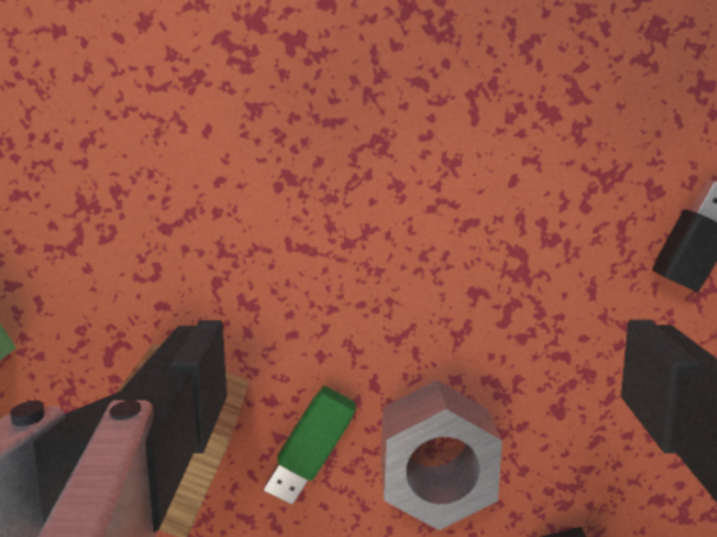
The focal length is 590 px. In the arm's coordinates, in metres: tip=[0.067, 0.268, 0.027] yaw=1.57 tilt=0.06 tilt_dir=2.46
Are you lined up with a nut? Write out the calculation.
Nut: at (450, 480)
Where the gripper would land: (393, 258)
Offset right in the image ≈ 0.019 m
Offset up in the image ≈ -0.080 m
Image right, in the arm's axes = (cos(yaw), sin(yaw)) = (cos(1.57), sin(1.57)) = (0.001, 1.000)
Image up, in the arm's axes = (-sin(yaw), cos(yaw)) = (-1.000, 0.001)
Move = offset right × image right + offset up × image up = 0.019 × (0.001, 1.000) + (-0.080) × (-1.000, 0.001) = (0.080, 0.019) m
Target = tip + move = (0.067, 0.268) + (0.080, 0.019) = (0.147, 0.287) m
Distance to move = √(0.080² + 0.019²) = 0.082 m
Lined up (within 0.02 m)? 0.082 ≥ 0.02, so no
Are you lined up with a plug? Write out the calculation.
Plug: at (309, 443)
Where the gripper would land: (393, 258)
Offset right in the image ≈ -0.030 m
Offset up in the image ≈ -0.065 m
Image right, in the arm's axes = (cos(yaw), sin(yaw)) = (cos(1.57), sin(1.57)) = (0.001, 1.000)
Image up, in the arm's axes = (-sin(yaw), cos(yaw)) = (-1.000, 0.001)
Move = offset right × image right + offset up × image up = -0.030 × (0.001, 1.000) + (-0.065) × (-1.000, 0.001) = (0.065, -0.030) m
Target = tip + move = (0.067, 0.268) + (0.065, -0.030) = (0.132, 0.238) m
Distance to move = √(0.065² + (-0.030)²) = 0.072 m
Lined up (within 0.02 m)? 0.072 ≥ 0.02, so no
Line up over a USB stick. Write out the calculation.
USB stick: at (699, 237)
Where the gripper would land: (393, 258)
Offset right in the image ≈ 0.101 m
Offset up in the image ≈ 0.008 m
Image right, in the arm's axes = (cos(yaw), sin(yaw)) = (cos(1.57), sin(1.57)) = (0.001, 1.000)
Image up, in the arm's axes = (-sin(yaw), cos(yaw)) = (-1.000, 0.001)
Move = offset right × image right + offset up × image up = 0.101 × (0.001, 1.000) + 0.008 × (-1.000, 0.001) = (-0.008, 0.101) m
Target = tip + move = (0.067, 0.268) + (-0.008, 0.101) = (0.059, 0.369) m
Distance to move = √((-0.008)² + 0.101²) = 0.101 m
Lined up before the move (within 0.02 m)? 0.101 ≥ 0.02, so no
